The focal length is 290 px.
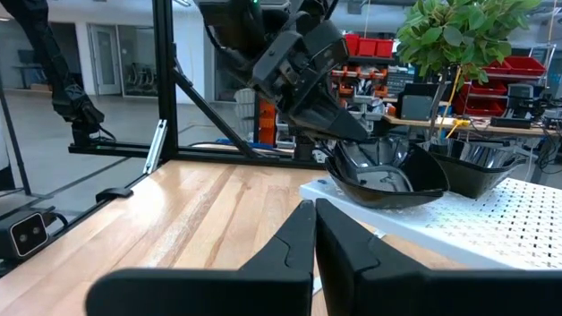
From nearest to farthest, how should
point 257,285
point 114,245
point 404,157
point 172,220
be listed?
point 257,285 < point 404,157 < point 114,245 < point 172,220

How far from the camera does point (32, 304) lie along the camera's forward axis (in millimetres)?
300

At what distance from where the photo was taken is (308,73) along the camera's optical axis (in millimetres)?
279

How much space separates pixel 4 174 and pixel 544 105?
481.2cm

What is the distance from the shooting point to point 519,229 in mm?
227

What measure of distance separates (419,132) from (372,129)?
0.382 m

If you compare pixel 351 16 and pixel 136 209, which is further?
pixel 351 16

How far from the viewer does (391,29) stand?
14.495 ft

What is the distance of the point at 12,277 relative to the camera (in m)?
0.337

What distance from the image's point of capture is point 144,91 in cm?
478.4

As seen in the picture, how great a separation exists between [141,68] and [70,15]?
1.196 m

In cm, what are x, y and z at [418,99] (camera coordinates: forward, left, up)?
(221.5, -106.7, 45.1)

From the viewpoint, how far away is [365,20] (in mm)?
4453

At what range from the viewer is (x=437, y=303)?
3.3cm

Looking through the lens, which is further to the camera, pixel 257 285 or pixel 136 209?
pixel 136 209

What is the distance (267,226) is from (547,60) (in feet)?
17.740

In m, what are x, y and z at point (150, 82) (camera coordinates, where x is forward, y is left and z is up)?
(4.739, 2.144, 1.237)

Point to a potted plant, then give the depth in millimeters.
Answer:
[461, 35], 499 millimeters
